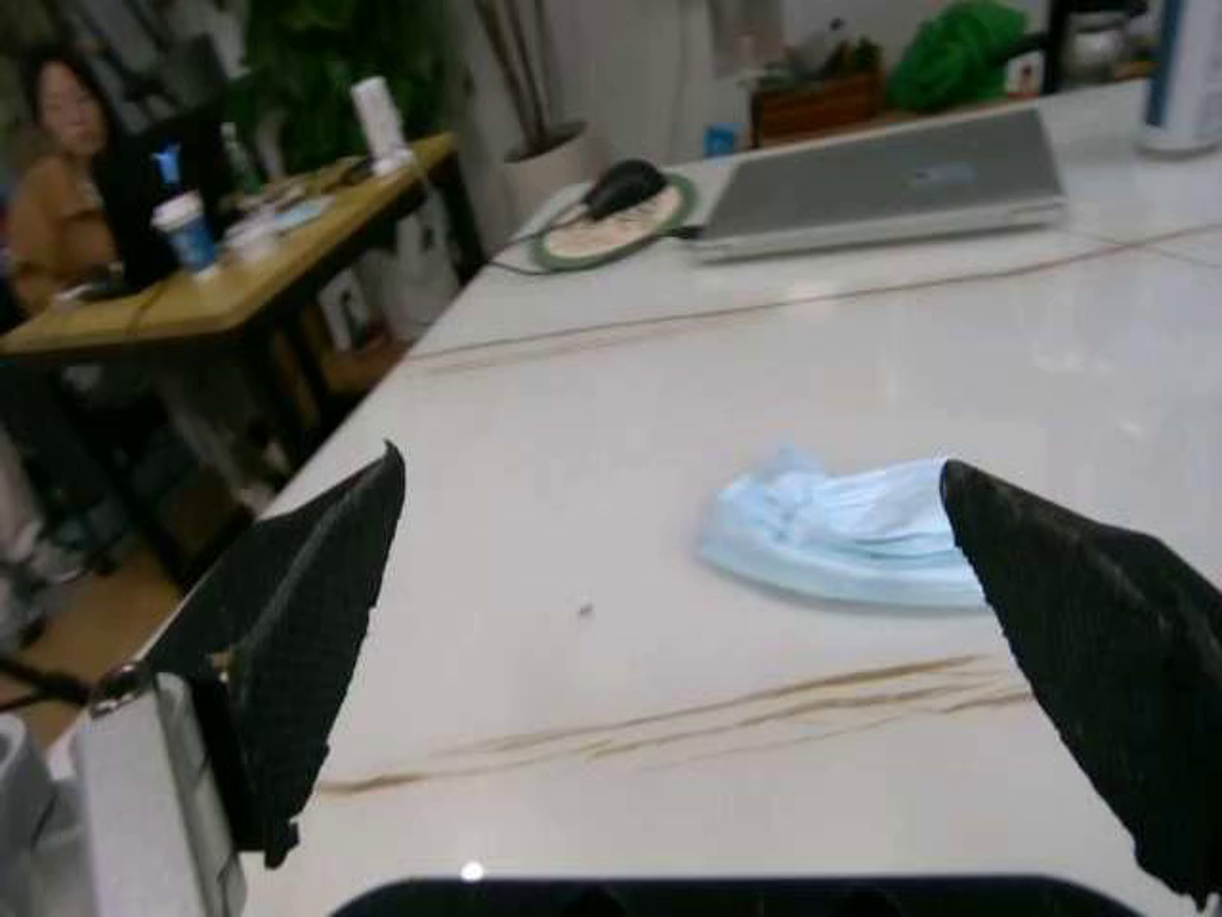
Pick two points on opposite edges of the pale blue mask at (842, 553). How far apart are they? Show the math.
Real span ≈ 6.8 cm
Edges: (841, 602), (846, 474)
Span in the image = √((846 − 841)² + (602 − 474)²) = 128 px
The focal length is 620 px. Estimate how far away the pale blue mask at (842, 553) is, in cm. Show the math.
Distance from the camera = focal length × real span / span in the image = 620 × 6.8 / 128 = 32.9 cm
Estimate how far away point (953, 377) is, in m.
0.40
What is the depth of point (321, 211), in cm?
145.1
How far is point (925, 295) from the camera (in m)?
0.47
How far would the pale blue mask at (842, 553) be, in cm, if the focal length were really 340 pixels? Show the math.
Distance from the camera = focal length × real span / span in the image = 340 × 6.8 / 128 = 18.1 cm
